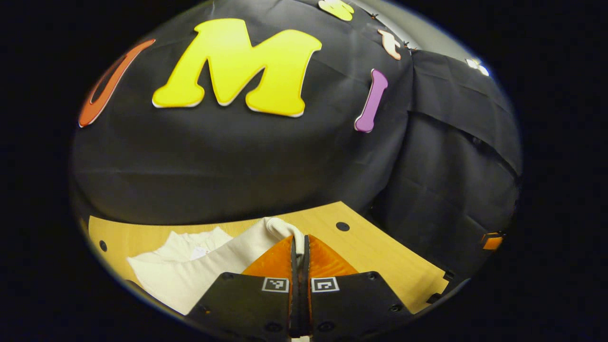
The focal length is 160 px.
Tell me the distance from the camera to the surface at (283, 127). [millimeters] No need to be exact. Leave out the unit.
347
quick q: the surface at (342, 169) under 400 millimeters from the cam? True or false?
false
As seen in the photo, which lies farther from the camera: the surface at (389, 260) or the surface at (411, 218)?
surface at (411, 218)
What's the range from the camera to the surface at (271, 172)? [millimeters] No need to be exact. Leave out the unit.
392
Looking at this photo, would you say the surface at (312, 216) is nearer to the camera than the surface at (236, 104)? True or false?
false
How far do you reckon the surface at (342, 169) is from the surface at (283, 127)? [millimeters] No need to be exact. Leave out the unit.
306
